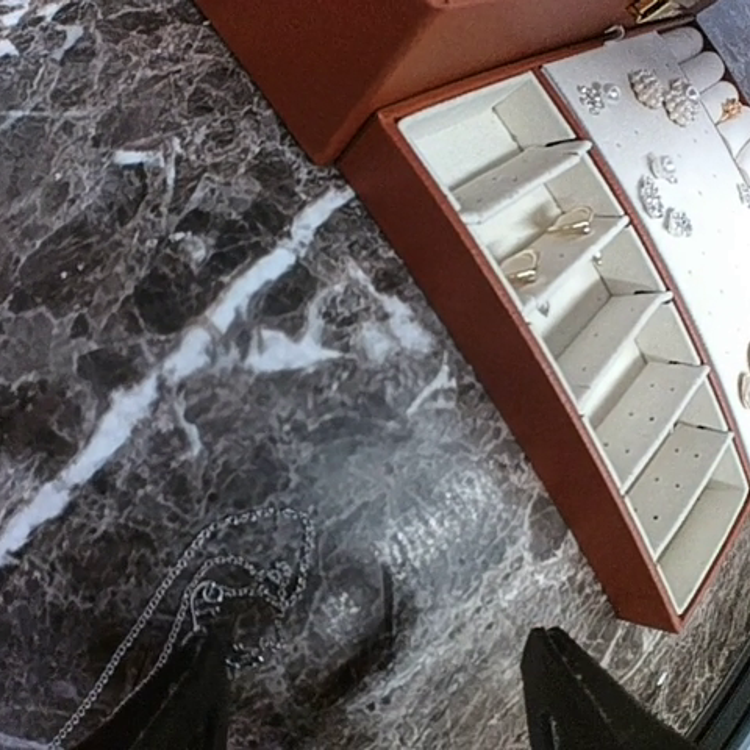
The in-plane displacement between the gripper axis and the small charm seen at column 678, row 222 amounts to 9.0 cm to the right and 7.3 cm up.
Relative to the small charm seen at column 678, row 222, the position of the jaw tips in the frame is lower.
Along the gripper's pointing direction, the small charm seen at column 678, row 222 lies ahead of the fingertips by 8.1 cm.
